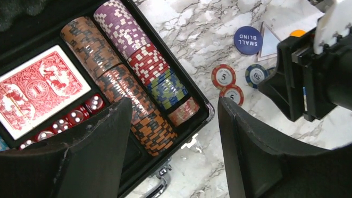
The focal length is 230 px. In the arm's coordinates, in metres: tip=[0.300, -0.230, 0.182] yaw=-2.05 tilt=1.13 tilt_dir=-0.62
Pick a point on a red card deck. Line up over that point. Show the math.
Red card deck: at (33, 89)
Going straight down, the gripper lands at: (148, 113)
Offset right in the picture ≈ -0.123 m
Offset up in the picture ≈ 0.025 m
Picture right, in the arm's axes = (cos(yaw), sin(yaw)) = (cos(-2.05), sin(-2.05)) = (-0.461, -0.887)
Picture up, in the arm's axes = (-sin(yaw), cos(yaw)) = (0.887, -0.461)
Move = offset right × picture right + offset up × picture up = -0.123 × (-0.461, -0.887) + 0.025 × (0.887, -0.461) = (0.079, 0.098) m
Goal = tip + move = (0.300, -0.230) + (0.079, 0.098) = (0.379, -0.132) m
Length of the move = √(0.079² + 0.098²) = 0.126 m
Lined up already (within 0.02 m)? 0.126 ≥ 0.02, so no
